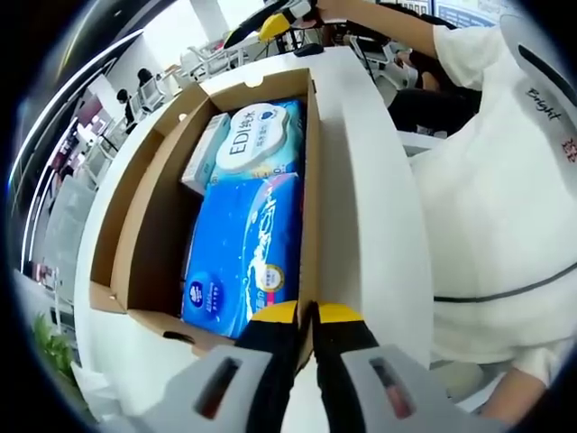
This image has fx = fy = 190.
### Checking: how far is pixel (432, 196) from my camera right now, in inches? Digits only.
6.7

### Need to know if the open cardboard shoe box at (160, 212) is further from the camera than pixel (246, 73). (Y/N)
N

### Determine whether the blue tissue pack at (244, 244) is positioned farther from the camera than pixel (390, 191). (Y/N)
N

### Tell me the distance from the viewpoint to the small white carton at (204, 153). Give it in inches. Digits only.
7.5

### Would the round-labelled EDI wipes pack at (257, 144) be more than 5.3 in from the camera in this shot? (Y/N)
Y

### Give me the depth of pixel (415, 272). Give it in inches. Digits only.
5.9

